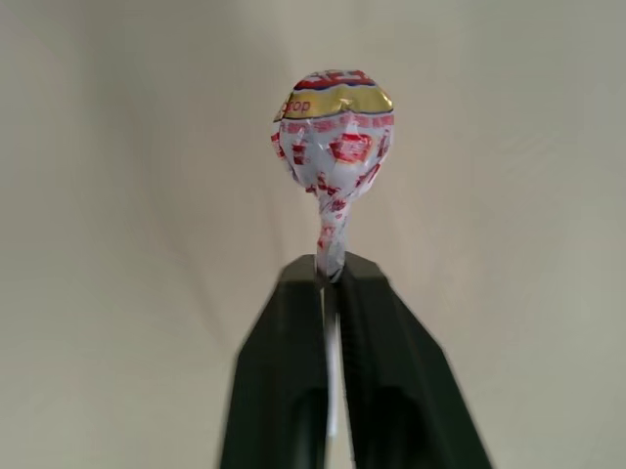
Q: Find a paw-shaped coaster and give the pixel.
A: The camera can't see the paw-shaped coaster from here.
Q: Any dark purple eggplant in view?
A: No
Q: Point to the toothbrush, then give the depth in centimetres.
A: I can't find the toothbrush in this picture.
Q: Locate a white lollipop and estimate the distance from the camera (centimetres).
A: column 335, row 147, 8.3 centimeters
